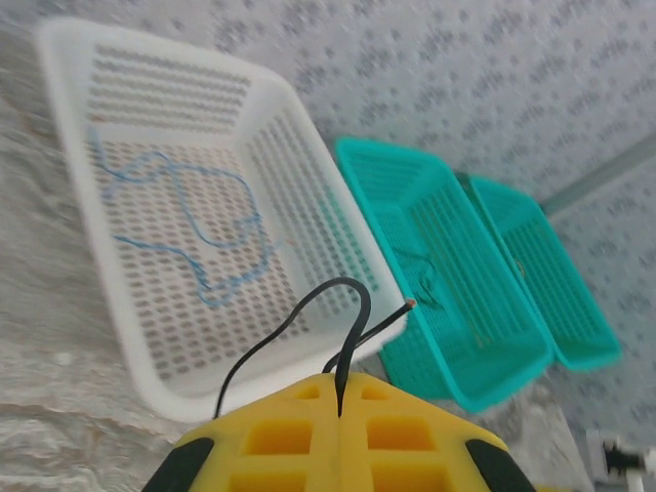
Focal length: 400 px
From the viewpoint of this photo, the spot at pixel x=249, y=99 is 0.489 metres away.
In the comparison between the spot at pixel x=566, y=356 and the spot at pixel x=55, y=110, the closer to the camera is the spot at pixel x=55, y=110.
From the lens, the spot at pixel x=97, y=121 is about 0.404 metres away.
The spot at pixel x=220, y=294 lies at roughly 0.403 metres from the camera.
